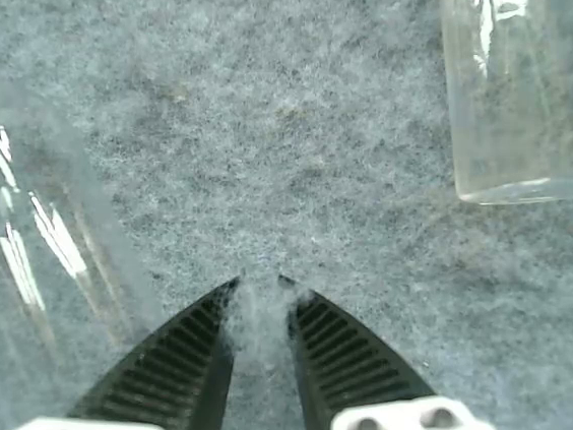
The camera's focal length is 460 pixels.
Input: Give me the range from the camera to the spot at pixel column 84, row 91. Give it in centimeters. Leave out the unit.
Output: 14.1
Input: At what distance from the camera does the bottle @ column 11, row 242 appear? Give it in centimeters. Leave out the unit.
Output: 13.7
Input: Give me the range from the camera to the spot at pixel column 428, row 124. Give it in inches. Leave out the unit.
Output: 5.5
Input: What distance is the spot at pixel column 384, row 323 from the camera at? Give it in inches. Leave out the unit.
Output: 5.3
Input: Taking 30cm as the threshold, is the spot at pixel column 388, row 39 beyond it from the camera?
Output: no
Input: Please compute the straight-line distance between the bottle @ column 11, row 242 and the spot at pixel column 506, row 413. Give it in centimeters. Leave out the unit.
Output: 15.3
